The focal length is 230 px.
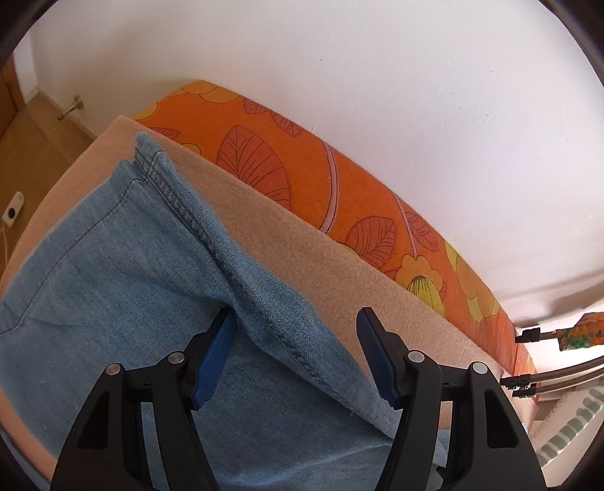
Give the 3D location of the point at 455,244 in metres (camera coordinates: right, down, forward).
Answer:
(0.167, -0.006, 0.205)

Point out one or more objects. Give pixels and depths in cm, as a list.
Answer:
- white wall (377,76): 12.0 cm
- peach blanket (302,241): 14.4 cm
- orange flowered cover (302,166): 17.1 cm

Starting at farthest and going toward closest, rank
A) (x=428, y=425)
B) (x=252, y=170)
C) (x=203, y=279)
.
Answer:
(x=252, y=170) → (x=203, y=279) → (x=428, y=425)

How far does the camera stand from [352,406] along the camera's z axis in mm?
105

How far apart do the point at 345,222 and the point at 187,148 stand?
12.6cm

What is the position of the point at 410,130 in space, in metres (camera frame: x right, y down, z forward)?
(0.084, -0.090, 0.143)

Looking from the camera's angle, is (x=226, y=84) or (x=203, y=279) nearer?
(x=203, y=279)

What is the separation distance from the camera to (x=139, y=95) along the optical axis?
0.224m

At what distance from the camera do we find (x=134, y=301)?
0.097 m

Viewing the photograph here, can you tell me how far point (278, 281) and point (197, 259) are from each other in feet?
0.147

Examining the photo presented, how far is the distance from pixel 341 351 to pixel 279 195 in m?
0.107

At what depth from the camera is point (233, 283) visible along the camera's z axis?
113 millimetres

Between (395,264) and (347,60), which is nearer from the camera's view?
(347,60)

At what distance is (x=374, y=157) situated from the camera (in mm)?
181

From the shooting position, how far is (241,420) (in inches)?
3.68

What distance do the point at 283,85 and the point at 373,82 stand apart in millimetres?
75

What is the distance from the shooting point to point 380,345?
0.082m

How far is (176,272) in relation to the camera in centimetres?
10.6
